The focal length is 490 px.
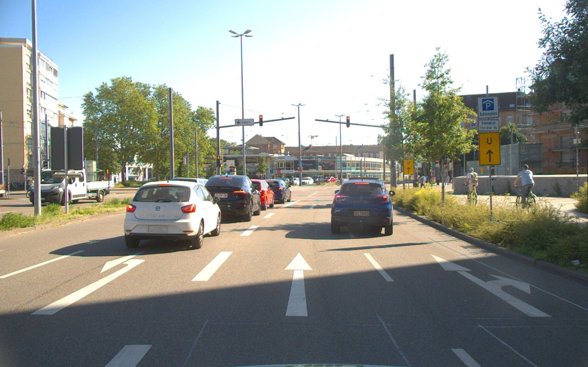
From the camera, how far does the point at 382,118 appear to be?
3185 cm

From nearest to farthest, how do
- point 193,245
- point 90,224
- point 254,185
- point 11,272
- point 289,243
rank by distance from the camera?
point 11,272 → point 193,245 → point 289,243 → point 90,224 → point 254,185

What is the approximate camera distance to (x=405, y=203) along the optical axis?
23293 millimetres

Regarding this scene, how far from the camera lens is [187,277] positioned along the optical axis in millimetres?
7787

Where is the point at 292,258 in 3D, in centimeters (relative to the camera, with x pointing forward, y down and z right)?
(974, 147, -12)

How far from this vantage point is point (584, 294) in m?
6.78

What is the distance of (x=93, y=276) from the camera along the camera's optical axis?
7.77 metres

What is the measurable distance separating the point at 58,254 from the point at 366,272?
20.1ft

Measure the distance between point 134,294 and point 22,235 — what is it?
821cm

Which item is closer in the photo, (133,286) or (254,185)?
(133,286)

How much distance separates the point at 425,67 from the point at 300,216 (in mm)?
7618

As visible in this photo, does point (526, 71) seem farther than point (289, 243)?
No

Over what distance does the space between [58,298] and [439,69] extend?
16797 mm

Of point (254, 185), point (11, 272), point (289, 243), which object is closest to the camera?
point (11, 272)

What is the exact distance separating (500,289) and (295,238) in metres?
6.47

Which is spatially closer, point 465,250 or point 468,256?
point 468,256

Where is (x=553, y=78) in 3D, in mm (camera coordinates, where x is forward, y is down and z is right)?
(8616, -1695, 4445)

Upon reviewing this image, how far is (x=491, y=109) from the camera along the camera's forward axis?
554 inches

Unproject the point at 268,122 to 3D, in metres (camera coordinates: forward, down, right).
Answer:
(39.30, -4.43, -2.41)

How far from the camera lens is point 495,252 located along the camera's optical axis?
1073 centimetres

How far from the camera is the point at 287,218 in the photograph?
19307mm

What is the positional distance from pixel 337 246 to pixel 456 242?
128 inches

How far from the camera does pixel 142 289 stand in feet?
22.5
